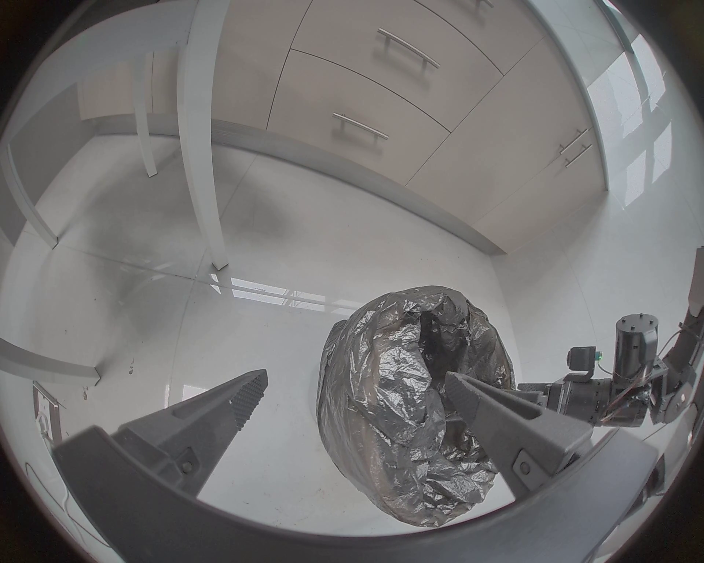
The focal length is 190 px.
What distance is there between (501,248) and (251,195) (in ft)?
3.796

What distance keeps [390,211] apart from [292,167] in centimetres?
38.1

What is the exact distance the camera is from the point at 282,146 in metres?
0.495

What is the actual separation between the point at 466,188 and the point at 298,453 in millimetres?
865

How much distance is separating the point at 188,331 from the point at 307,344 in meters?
0.220

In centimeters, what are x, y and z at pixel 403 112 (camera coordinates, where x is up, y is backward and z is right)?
(43.1, -37.6, 12.9)

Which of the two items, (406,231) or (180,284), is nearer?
(180,284)

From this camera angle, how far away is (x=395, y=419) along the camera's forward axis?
100 mm

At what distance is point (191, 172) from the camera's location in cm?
14.8

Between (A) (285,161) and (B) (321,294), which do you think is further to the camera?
(A) (285,161)

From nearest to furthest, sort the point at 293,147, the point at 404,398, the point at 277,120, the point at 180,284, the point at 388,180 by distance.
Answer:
the point at 404,398 → the point at 180,284 → the point at 277,120 → the point at 293,147 → the point at 388,180

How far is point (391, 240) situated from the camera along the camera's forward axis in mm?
604

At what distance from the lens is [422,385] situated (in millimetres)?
108

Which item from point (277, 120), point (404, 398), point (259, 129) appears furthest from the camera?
point (259, 129)

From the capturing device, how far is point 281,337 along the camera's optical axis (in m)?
0.334

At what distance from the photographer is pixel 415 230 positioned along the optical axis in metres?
0.708

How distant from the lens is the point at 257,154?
19.88 inches

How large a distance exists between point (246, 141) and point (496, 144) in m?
0.770

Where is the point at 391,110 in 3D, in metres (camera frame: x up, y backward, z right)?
(0.433, -0.372, 0.099)

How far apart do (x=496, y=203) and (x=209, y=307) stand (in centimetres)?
95.5

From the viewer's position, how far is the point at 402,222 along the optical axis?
689mm

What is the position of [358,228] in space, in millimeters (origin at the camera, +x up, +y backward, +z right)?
(160, -558, 17)

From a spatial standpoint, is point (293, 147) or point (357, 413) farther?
point (293, 147)
